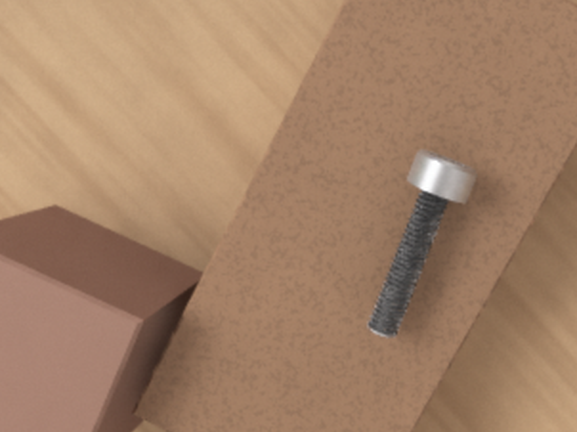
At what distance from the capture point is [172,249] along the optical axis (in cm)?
23.7

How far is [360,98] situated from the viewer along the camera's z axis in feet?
0.609

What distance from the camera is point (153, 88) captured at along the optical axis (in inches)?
9.07

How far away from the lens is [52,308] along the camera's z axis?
19.2 cm

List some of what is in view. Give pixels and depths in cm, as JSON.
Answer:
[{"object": "bolt", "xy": [419, 234], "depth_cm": 17.7}, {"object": "block", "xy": [41, 343], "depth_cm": 19.4}, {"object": "box", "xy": [346, 207], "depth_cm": 19.1}]

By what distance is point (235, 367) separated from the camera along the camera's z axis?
7.99 inches

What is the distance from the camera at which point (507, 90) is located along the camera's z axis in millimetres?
178

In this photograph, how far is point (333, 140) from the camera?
18.9cm
